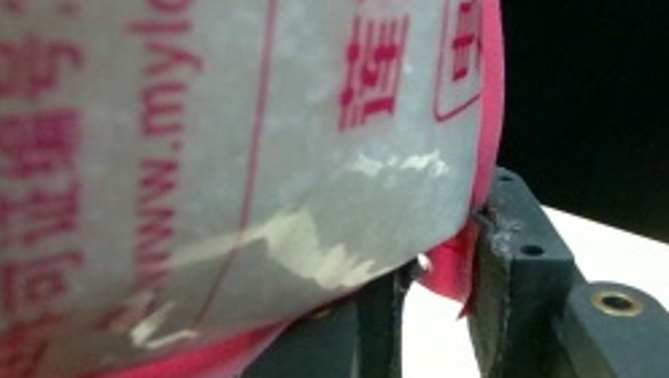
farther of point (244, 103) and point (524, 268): point (524, 268)
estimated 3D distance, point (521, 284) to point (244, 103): 1.8 inches
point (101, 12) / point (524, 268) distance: 2.3 inches
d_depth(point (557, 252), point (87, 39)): 1.4 inches
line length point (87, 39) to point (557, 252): 2.4 inches
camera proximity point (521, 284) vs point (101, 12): point (101, 12)
